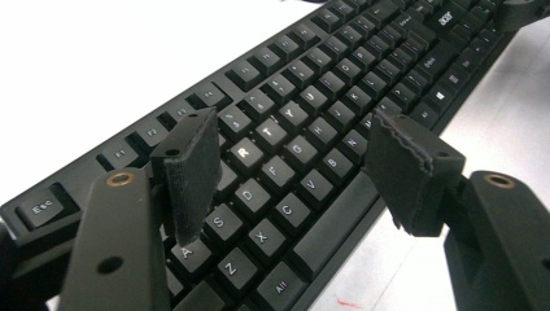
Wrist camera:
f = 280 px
**Question:** Please report the distance between the lens and the spot at x=55, y=227. Report lengths in meters. Just the number.
**Answer:** 0.071

**Question:** Please report the distance between the lens and the spot at x=328, y=207. Report lengths in meters. Just the number.
**Answer:** 0.145

**Question:** Please report the distance between the lens and the spot at x=70, y=64. Report lengths in meters. Just the number.
**Answer:** 0.182

